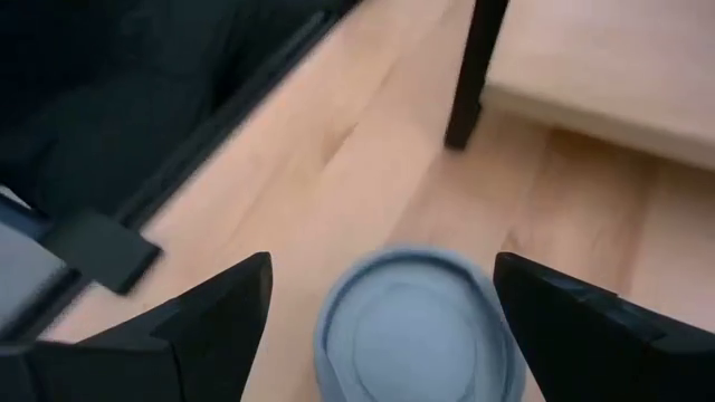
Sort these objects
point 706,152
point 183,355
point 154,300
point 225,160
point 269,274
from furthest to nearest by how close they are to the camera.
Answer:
point 225,160 > point 154,300 > point 706,152 > point 269,274 > point 183,355

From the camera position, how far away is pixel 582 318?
0.072 meters

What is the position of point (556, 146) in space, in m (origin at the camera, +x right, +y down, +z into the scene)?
(0.104, -0.029, 0.185)

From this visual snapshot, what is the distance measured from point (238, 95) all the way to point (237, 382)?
178mm

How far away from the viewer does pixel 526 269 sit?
0.091 metres

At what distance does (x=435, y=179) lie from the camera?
0.589ft

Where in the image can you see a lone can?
(413, 331)

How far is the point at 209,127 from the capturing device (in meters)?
0.208

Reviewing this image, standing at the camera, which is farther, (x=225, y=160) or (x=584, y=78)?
(x=225, y=160)

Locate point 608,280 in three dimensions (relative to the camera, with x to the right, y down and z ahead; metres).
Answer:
(0.105, 0.033, 0.149)

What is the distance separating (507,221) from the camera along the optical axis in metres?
0.166

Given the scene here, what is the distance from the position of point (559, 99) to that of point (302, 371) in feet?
0.475

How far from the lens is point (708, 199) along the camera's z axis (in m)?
0.165

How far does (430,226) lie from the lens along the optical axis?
0.167 metres

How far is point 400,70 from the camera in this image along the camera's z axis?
220mm

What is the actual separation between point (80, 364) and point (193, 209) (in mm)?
148

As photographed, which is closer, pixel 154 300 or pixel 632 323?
pixel 632 323

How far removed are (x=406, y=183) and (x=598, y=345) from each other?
0.119 metres
